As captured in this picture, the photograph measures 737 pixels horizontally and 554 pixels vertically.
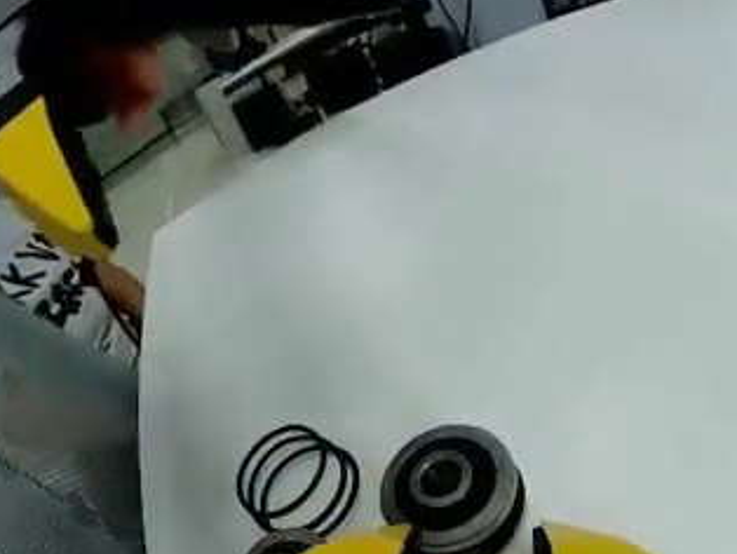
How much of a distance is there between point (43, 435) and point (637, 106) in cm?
45.0

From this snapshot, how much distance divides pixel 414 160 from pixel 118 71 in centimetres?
25.2

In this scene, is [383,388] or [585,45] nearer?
[383,388]

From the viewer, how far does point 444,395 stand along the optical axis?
18.2cm

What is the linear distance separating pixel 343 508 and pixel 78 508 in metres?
0.185

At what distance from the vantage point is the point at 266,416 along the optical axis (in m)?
0.218

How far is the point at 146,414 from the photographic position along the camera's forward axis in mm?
267

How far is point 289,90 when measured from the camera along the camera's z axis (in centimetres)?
346.9

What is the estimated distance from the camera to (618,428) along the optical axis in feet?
0.449

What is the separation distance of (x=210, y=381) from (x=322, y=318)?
0.074m

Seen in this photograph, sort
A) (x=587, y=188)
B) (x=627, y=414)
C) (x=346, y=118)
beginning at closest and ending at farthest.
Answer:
(x=627, y=414)
(x=587, y=188)
(x=346, y=118)

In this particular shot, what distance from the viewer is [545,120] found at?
340 mm

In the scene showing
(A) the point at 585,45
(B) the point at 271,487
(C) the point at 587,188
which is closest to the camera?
(B) the point at 271,487

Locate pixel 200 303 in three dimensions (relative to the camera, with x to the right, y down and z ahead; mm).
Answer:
(-121, 18, 343)

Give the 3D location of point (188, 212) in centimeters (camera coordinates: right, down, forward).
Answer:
(-21.2, -7.5, 55.4)

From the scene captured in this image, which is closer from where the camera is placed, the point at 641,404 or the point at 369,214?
the point at 641,404

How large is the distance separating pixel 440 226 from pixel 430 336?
8.9cm

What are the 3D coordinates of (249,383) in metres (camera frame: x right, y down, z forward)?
(-0.061, 0.053, 0.244)

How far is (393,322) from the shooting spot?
0.231m

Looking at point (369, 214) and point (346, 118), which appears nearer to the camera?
point (369, 214)

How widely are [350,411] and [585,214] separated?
14.8 cm

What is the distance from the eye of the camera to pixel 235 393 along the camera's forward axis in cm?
24.2

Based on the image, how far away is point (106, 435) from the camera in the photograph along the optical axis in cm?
27.8
